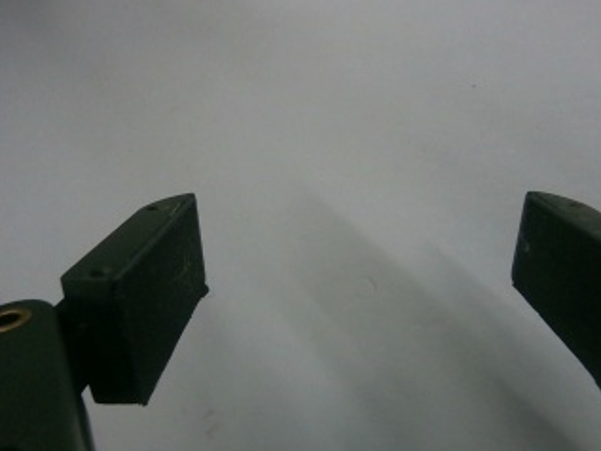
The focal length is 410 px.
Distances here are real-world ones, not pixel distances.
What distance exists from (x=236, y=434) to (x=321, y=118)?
0.117 metres

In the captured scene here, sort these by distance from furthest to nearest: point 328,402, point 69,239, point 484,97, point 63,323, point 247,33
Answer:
point 247,33
point 69,239
point 484,97
point 328,402
point 63,323

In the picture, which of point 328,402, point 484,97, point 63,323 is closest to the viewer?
point 63,323

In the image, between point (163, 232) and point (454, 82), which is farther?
point (454, 82)

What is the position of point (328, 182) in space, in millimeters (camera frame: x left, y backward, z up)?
(-11, -152, 16)

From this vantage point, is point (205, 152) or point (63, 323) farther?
point (205, 152)

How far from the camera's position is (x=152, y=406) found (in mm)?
131

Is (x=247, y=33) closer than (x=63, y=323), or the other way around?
(x=63, y=323)

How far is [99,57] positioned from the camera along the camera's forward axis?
226 mm

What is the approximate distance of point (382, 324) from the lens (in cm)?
12.4

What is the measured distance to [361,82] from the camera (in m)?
0.170

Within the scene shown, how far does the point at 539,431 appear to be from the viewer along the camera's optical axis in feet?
0.329

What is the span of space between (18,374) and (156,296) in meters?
0.025

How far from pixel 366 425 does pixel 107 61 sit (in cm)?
21.6

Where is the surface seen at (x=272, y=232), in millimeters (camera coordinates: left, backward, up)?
(10, -149, -2)

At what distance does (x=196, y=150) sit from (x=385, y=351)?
0.368 ft

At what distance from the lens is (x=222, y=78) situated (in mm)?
193

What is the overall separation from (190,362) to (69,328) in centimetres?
6.9

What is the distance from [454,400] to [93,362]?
0.292ft

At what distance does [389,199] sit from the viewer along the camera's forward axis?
142mm

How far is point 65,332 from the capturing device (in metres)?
0.071

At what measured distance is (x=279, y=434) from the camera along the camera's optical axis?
117mm

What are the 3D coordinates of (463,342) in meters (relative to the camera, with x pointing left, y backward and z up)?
(-0.047, -0.115, -0.034)
